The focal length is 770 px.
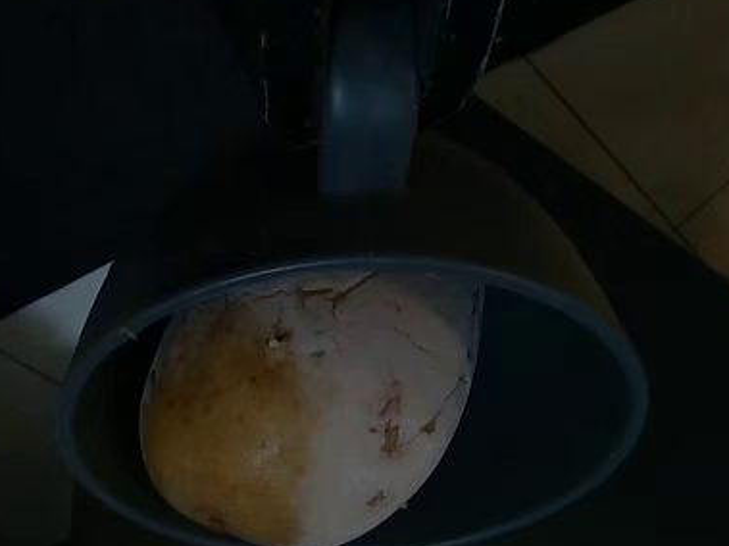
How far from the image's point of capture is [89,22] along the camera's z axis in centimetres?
60.3

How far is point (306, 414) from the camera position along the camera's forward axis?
11.2cm

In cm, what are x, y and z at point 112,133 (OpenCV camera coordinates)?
(-22.7, -12.5, 65.7)

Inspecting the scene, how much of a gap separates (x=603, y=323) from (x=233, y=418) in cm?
5.3

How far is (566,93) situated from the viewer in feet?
2.580

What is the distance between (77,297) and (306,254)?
27.72 inches

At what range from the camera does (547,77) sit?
76.9 cm

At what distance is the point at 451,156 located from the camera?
0.367ft

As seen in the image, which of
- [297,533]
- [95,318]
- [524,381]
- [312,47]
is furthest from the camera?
[524,381]

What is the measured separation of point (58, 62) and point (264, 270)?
2.007ft

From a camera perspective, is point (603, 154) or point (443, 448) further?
point (603, 154)

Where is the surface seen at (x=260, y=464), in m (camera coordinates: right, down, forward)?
(-0.016, 0.029, 0.114)

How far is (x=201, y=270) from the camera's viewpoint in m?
0.091

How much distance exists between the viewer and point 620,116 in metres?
0.823

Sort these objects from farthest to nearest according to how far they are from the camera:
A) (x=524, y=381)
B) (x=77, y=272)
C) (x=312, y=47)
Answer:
(x=77, y=272) → (x=524, y=381) → (x=312, y=47)

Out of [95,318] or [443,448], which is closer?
[95,318]

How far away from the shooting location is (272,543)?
0.131 metres

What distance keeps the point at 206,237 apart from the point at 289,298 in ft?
0.064

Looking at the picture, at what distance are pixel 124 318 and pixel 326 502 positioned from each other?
47 mm

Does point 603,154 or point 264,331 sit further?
point 603,154

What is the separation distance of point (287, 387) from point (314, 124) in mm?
41

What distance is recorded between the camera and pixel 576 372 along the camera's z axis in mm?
141

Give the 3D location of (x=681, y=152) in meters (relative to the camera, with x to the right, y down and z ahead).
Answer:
(0.353, -0.135, 0.872)
